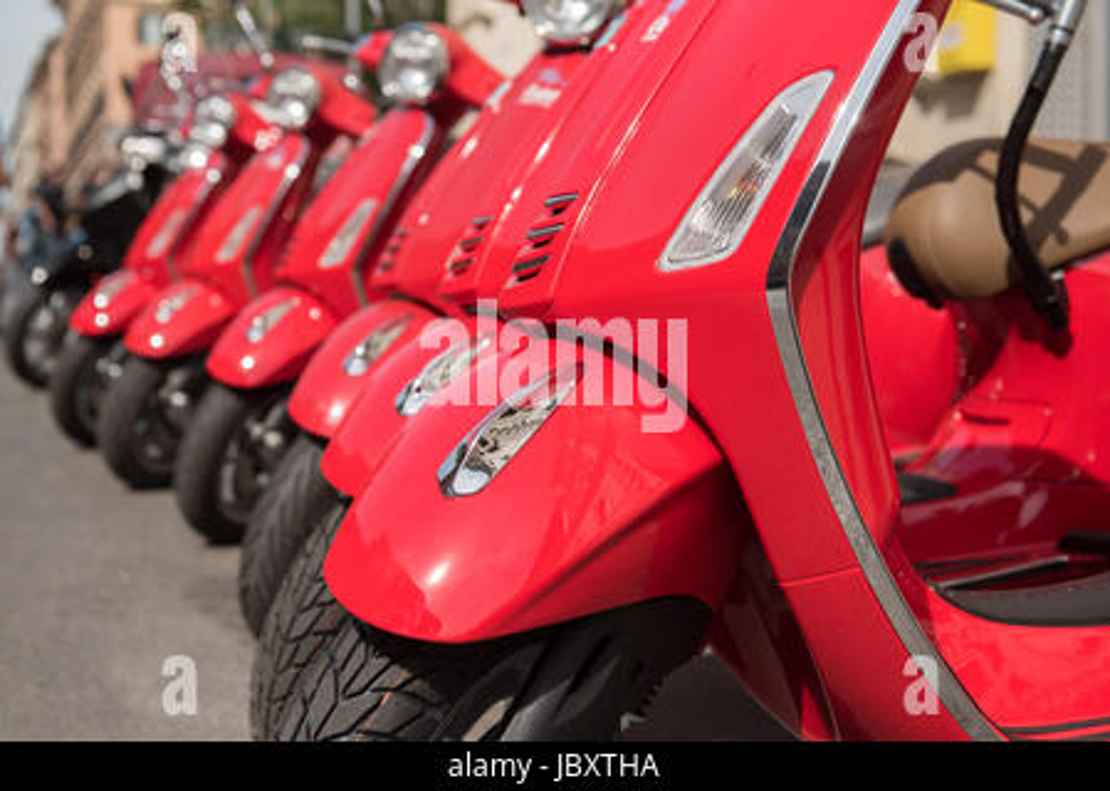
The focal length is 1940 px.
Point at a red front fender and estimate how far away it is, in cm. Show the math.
Location: (537, 517)
Opposite edges: (330, 557), (735, 488)
Size in the image = √((735 - 330)² + (557 - 488)²) = 411 px
Actual size ≈ 36.3 cm
Distance from the camera = focal length · actual size / size in the image = 1940 · 36.3 / 411 = 171.3 cm
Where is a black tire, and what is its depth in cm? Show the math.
Location: (456, 681)
Opposite edges: (258, 671), (693, 651)
Size in the image = √((693 - 258)² + (671 - 651)²) = 435 px
Actual size ≈ 38.7 cm
Distance from the camera = focal length · actual size / size in the image = 1940 · 38.7 / 435 = 172.6 cm
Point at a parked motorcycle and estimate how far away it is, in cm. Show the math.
Location: (322, 273)
Opposite edges: (189, 520), (451, 35)
Size in the image = √((451 - 189)² + (520 - 35)²) = 551 px
Actual size ≈ 102.7 cm
Distance from the camera = focal length · actual size / size in the image = 1940 · 102.7 / 551 = 361.6 cm
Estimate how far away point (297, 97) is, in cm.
426.9
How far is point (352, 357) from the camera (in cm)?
287.7
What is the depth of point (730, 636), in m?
2.02
